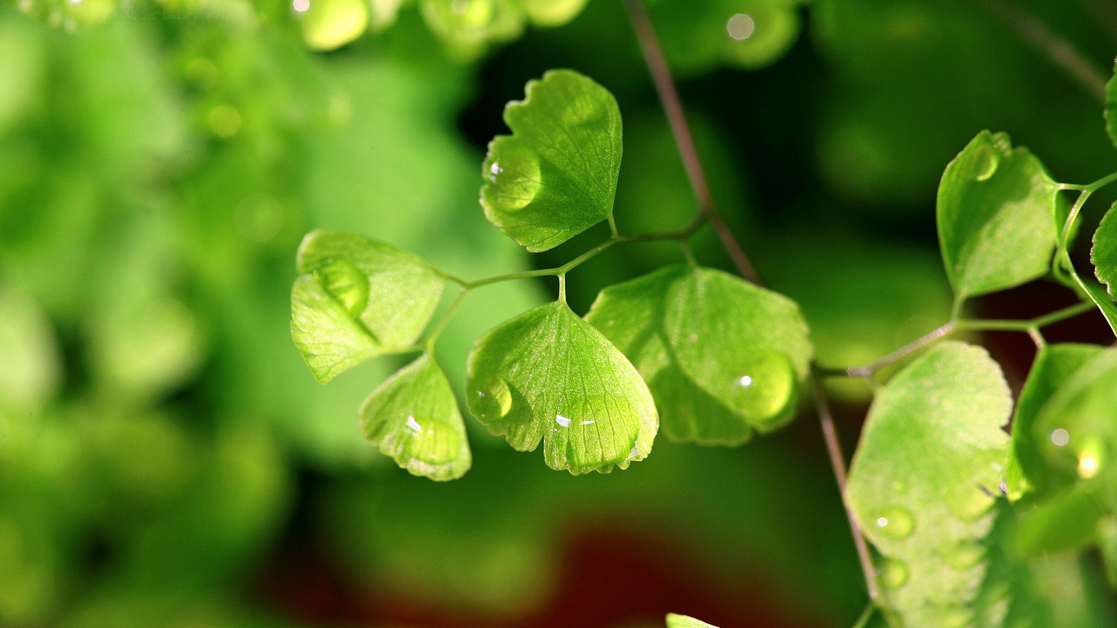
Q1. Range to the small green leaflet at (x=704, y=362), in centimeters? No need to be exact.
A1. roughly 6 cm

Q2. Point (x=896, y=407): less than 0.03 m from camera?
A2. nope

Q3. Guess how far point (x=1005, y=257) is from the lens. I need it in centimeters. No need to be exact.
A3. roughly 5 cm

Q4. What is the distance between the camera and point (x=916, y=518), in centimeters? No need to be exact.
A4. roughly 6 cm

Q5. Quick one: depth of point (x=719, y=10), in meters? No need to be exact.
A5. roughly 0.08 m

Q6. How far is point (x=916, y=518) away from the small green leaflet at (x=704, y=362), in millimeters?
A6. roughly 14 mm

